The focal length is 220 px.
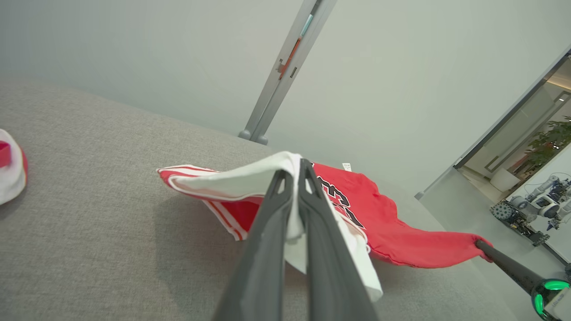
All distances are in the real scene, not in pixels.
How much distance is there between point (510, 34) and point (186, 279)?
3.872 ft

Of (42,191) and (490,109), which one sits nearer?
(42,191)

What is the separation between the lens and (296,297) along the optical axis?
0.227 metres

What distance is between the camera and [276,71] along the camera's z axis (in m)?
0.653

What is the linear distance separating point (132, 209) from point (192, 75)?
490mm

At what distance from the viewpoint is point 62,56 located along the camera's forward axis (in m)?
0.518

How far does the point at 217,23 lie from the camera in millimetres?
549

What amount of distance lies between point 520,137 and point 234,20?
5.043 metres

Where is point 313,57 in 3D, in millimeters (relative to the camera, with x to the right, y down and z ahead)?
(87, -286, 650)

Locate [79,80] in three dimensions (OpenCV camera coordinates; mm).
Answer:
(-540, -193, 555)

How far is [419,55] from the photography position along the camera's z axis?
0.715m

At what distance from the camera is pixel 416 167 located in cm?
104.3

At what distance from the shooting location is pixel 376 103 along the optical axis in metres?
0.787

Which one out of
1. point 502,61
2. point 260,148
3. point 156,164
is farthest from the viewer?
point 502,61

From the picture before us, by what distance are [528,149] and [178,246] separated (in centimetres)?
529.7

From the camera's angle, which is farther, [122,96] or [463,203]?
[463,203]

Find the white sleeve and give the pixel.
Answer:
(249, 179)

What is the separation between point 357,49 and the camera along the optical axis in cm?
66.2
